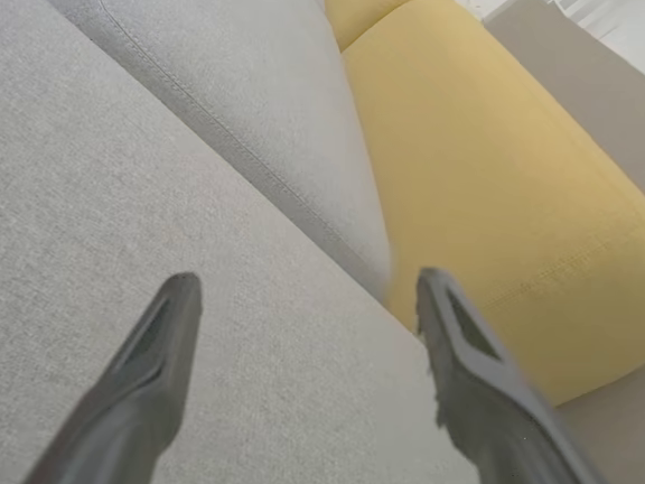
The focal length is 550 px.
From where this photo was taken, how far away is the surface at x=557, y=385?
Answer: From where the picture was taken, the surface at x=557, y=385 is about 83.9 cm away.
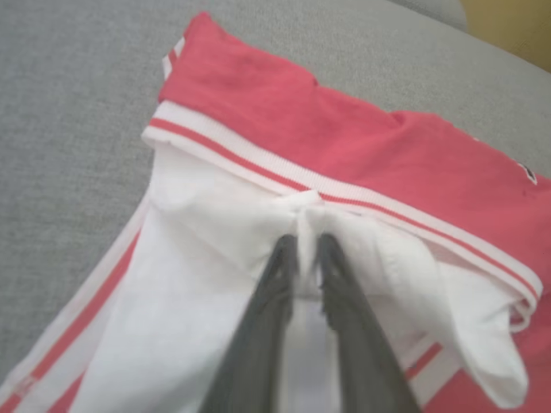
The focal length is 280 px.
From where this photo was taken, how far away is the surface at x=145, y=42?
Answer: From where the picture was taken, the surface at x=145, y=42 is about 14.8 cm away.
